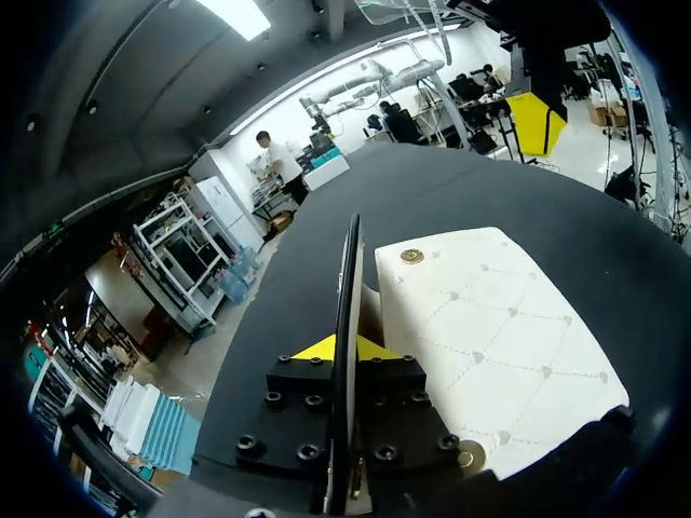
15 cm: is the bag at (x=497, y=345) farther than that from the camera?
Nope.
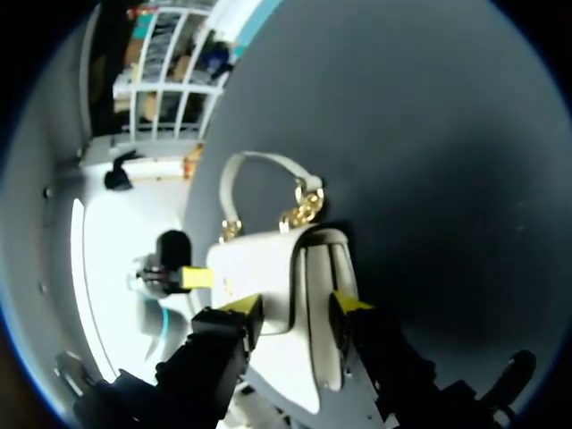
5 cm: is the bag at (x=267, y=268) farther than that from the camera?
Yep.
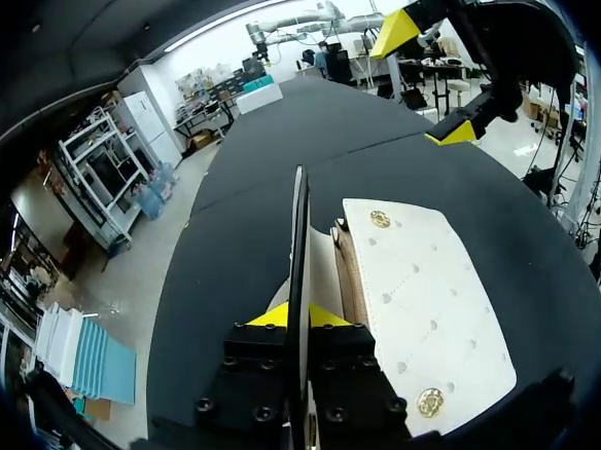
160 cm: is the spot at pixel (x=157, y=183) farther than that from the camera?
Yep.
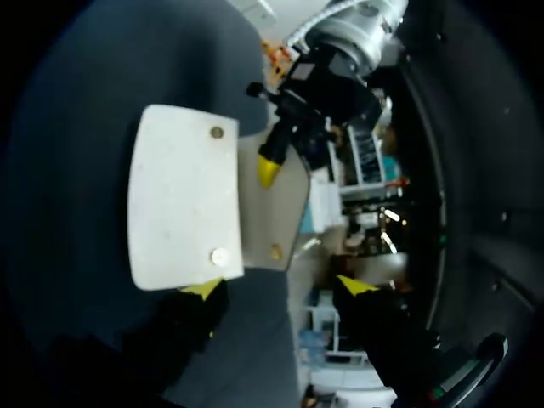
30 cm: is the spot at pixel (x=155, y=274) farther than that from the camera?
Nope.
